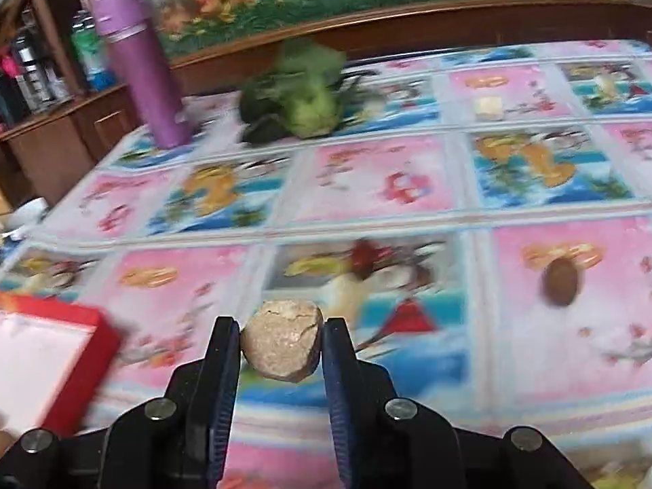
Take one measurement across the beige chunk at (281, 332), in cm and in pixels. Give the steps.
Physical size ~ 2.3 cm
Opposite edges: (277, 379), (284, 300)
Apparent size = sqrt((284 - 277)**2 + (379 - 300)**2) = 79 px
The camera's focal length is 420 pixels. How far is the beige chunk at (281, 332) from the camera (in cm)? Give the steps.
Depth = focal length * physical size / apparent size = 420 * 2.3 / 79 = 12.2 cm
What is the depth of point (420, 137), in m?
0.373
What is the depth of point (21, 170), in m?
1.908
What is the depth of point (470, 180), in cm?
29.5
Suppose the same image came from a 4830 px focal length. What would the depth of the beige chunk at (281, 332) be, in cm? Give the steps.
Depth = focal length * physical size / apparent size = 4830 * 2.3 / 79 = 140.6 cm
